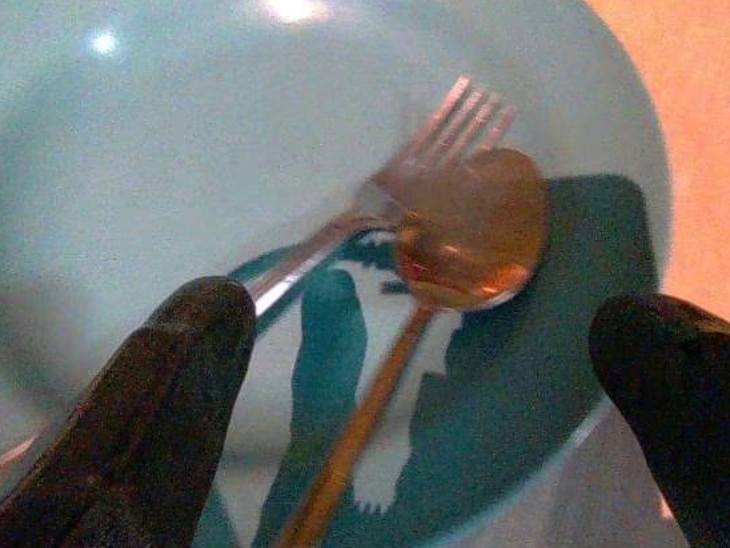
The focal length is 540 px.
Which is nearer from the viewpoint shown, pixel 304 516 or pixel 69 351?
pixel 304 516

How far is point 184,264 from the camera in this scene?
0.151m

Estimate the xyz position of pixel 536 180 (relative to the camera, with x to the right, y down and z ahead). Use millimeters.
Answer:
(46, -25, 143)

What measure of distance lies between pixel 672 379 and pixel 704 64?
6.41 inches

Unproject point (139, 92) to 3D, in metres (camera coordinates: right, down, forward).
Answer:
(-0.073, -0.059, 0.178)

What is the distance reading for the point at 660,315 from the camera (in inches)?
3.34

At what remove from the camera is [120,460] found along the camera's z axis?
0.202ft

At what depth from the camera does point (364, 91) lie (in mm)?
174

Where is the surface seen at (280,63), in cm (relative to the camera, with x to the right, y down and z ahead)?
(-2.8, -7.1, 18.2)

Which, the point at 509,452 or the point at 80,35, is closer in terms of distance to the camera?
the point at 509,452

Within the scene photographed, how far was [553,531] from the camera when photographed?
0.415 feet

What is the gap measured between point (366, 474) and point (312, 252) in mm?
60

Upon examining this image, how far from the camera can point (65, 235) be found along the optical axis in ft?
0.513

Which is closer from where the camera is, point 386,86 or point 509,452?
point 509,452

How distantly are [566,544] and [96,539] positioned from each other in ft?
0.353

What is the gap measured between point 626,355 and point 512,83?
9.4cm

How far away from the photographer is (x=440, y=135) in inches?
6.24

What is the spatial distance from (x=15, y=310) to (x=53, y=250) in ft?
0.065

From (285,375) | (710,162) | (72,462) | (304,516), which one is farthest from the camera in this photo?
(710,162)

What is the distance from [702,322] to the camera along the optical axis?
0.267 feet

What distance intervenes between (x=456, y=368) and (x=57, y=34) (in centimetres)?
16.2

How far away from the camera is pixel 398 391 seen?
124 mm

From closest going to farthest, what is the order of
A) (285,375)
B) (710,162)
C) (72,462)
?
(72,462), (285,375), (710,162)
